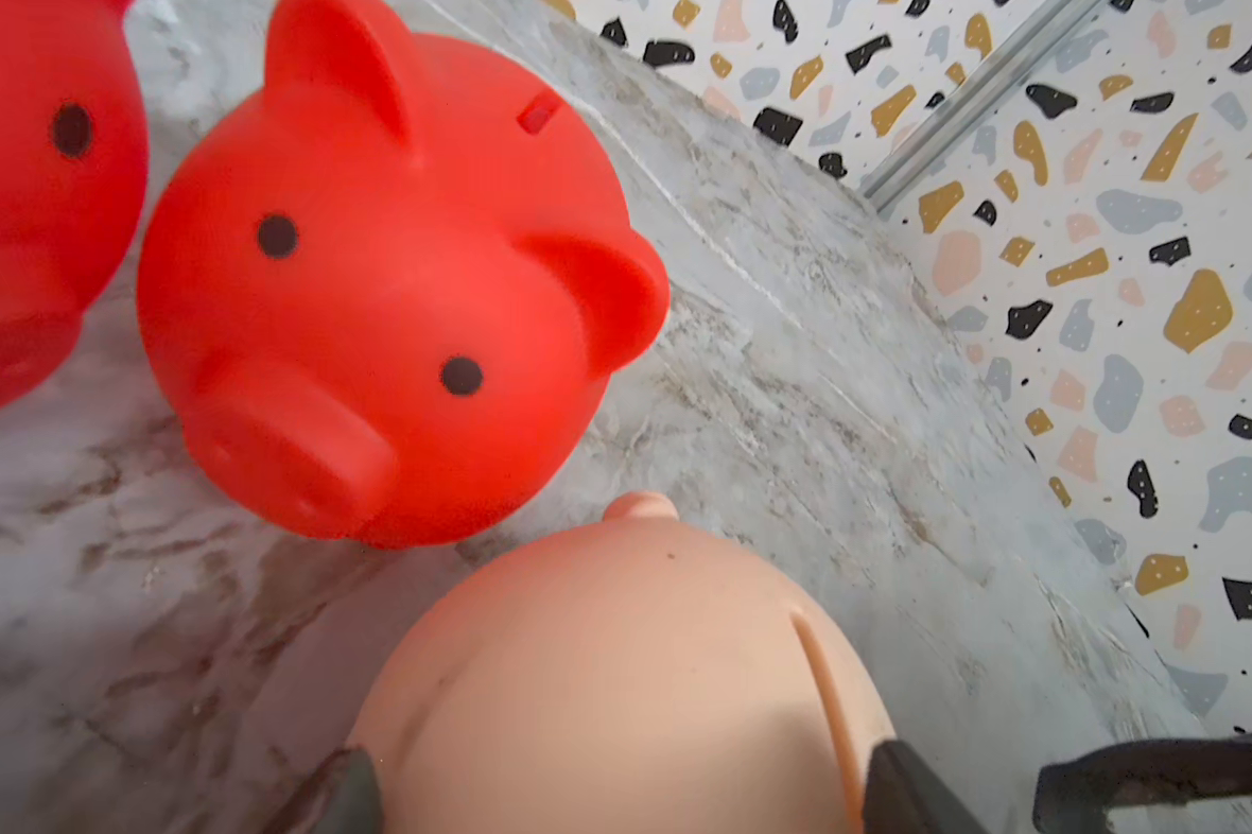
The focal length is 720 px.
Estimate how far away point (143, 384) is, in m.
0.173
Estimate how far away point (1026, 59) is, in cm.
69.6
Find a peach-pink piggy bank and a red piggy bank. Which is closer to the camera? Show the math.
Peach-pink piggy bank: pixel (621, 726), depth ≈ 8.8 cm
Red piggy bank: pixel (401, 283), depth ≈ 12.2 cm
Comparison: 8.8 < 12.2
Closer: peach-pink piggy bank
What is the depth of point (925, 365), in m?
0.566
